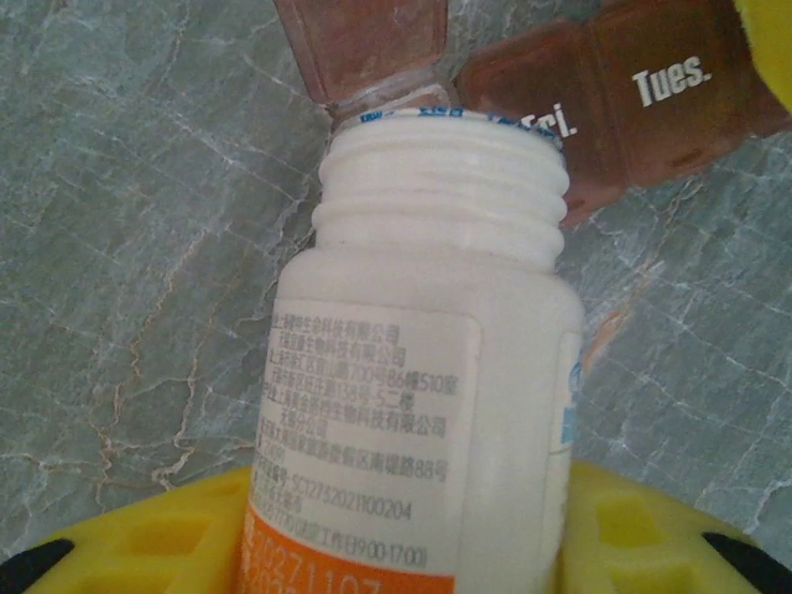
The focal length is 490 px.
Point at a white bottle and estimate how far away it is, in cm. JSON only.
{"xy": [421, 371], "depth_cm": 5.4}
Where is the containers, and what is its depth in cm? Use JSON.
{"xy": [642, 99], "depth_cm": 10.1}
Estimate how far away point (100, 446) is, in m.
0.128
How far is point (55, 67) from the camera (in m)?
0.108
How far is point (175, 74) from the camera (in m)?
0.111
